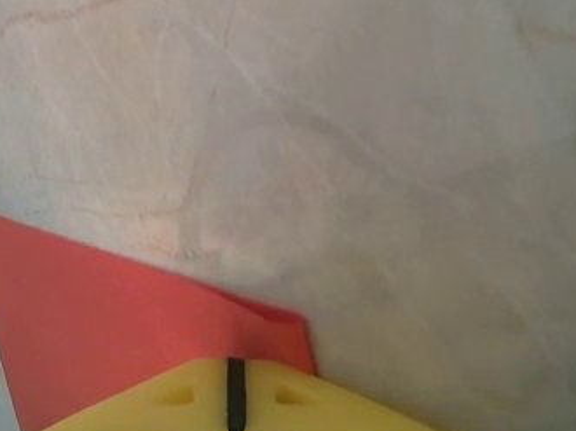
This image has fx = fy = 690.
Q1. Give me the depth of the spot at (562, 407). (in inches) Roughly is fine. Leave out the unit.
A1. 3

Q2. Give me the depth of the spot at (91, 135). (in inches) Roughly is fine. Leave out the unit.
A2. 4

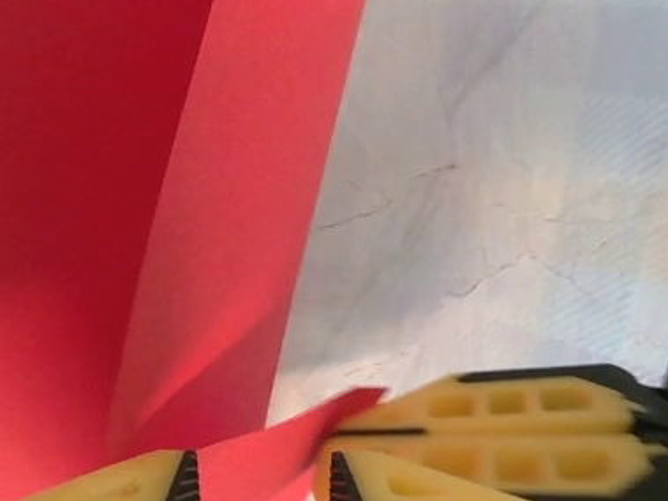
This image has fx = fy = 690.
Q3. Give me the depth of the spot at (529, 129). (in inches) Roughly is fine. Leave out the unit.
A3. 11

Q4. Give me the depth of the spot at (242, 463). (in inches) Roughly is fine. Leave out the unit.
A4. 5

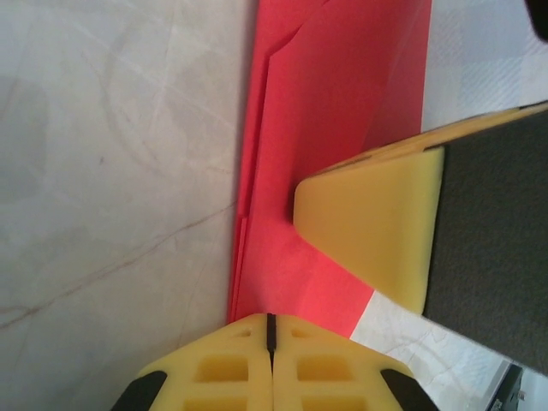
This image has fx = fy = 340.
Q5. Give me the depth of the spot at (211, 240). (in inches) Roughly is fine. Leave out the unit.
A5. 3

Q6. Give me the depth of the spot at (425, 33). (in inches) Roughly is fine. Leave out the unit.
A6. 5

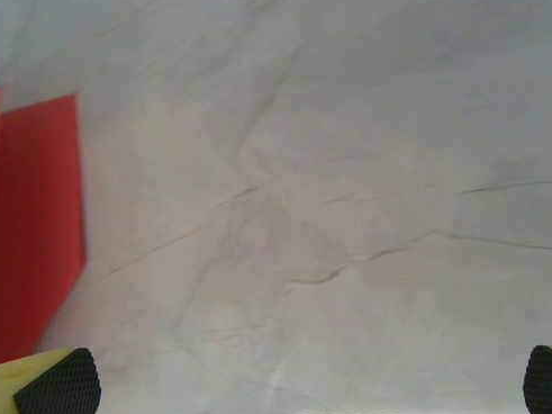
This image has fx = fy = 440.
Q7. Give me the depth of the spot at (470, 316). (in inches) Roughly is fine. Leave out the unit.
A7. 6

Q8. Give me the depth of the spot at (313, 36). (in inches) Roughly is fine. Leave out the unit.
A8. 7

